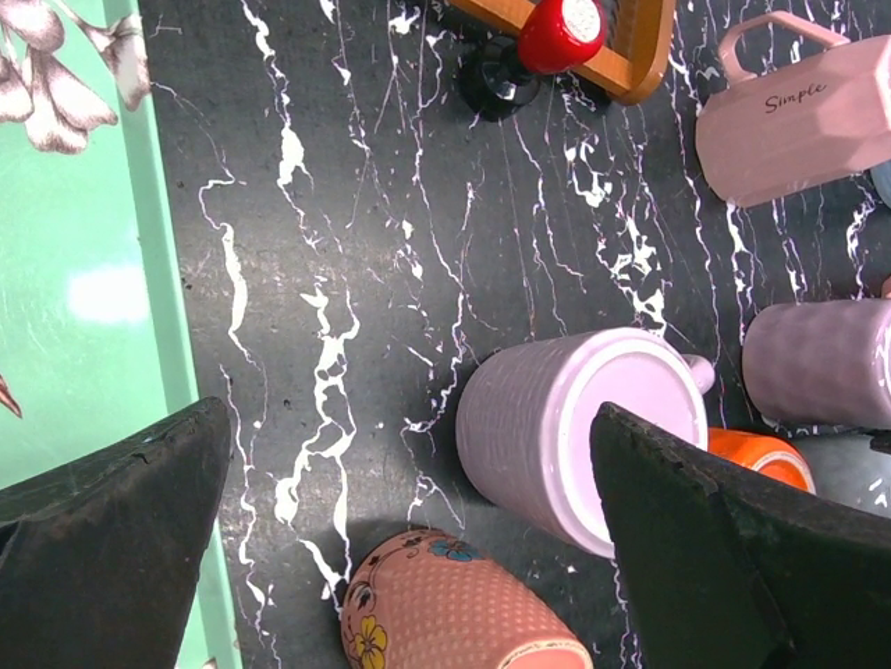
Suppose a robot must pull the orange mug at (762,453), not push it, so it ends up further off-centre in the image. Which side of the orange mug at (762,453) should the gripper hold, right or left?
right

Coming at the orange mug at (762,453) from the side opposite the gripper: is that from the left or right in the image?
right

